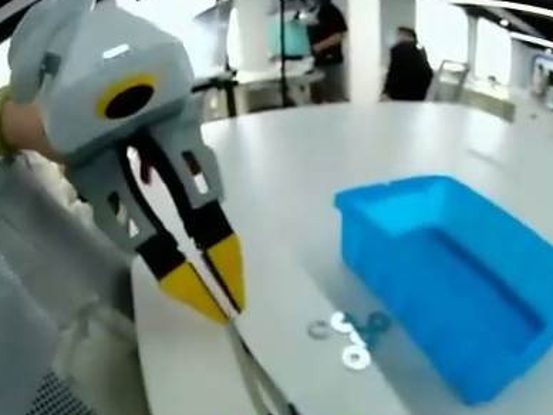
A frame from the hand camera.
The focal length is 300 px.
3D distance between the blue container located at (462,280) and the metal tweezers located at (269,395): 6.5in
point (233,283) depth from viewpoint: 7.2in
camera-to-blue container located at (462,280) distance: 7.6in
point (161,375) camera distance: 6.0in
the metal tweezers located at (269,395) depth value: 5.4in
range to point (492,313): 6.4in
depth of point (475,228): 8.4in
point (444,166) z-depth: 15.8in
